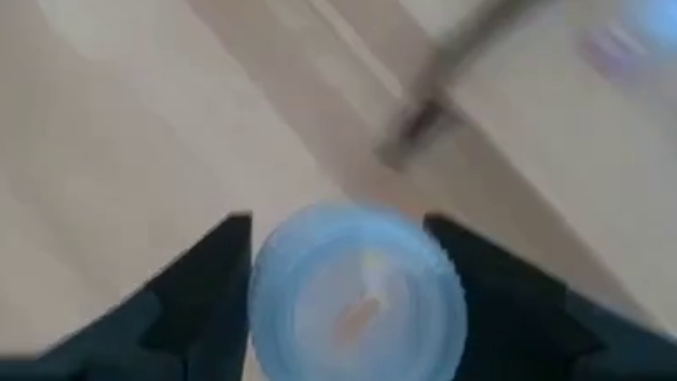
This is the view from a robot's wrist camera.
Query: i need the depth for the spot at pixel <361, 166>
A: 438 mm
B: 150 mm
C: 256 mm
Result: A
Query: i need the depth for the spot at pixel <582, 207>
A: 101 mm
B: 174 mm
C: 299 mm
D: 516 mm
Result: C
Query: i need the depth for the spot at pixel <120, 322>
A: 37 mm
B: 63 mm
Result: B
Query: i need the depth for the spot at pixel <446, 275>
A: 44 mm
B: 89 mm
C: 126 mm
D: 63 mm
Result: B
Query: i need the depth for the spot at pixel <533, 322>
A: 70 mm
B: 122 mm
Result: A
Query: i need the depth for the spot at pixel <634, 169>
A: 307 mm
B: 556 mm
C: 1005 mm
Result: A
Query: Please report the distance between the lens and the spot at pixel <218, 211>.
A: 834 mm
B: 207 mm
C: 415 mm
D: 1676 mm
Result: C
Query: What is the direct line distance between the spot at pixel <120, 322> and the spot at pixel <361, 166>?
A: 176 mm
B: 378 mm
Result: B
